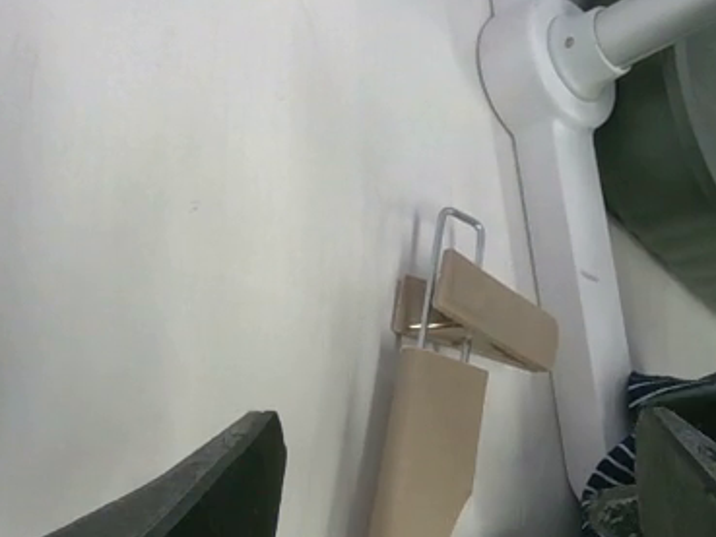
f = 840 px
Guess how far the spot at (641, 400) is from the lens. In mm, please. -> 301 millimetres.
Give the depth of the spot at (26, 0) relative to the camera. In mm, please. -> 218 millimetres.
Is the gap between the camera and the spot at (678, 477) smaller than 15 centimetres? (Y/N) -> Y.
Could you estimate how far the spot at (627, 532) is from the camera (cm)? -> 21.2 centimetres.
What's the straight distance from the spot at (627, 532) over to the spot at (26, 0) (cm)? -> 20.2 centimetres.
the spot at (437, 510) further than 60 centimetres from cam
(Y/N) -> N.
